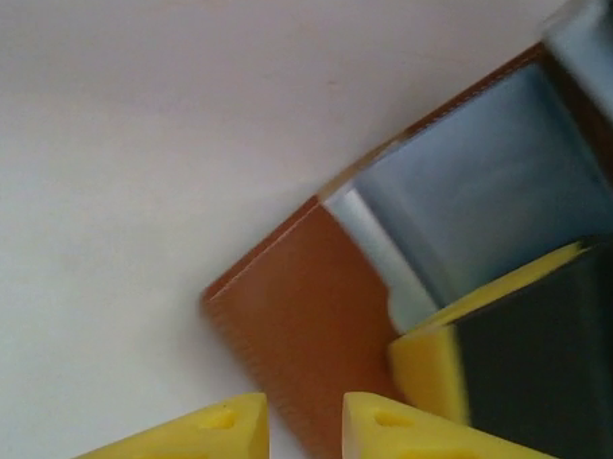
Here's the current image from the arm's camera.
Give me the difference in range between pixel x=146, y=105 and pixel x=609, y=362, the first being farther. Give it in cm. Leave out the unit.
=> 4.7
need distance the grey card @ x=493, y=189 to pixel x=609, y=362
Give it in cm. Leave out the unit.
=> 9.9
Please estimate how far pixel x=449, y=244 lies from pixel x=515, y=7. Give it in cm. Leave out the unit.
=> 10.4
